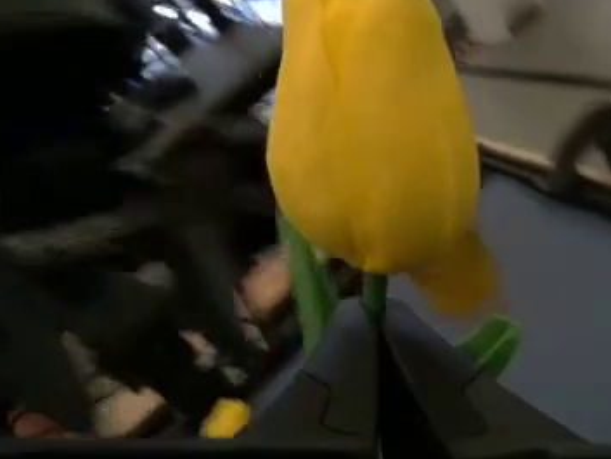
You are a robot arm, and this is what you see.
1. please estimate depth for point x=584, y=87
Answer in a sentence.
I'd estimate 206 centimeters.
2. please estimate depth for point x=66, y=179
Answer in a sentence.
I'd estimate 20 centimeters.
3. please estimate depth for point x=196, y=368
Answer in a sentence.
I'd estimate 54 centimeters.
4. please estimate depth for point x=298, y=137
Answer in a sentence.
I'd estimate 9 centimeters.
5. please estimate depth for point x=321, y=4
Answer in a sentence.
I'd estimate 9 centimeters.
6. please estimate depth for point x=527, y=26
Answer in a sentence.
I'd estimate 265 centimeters.
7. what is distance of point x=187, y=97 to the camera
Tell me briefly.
Roughly 97 centimeters from the viewpoint.
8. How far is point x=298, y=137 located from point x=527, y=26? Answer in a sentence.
My estimate is 294 centimeters.
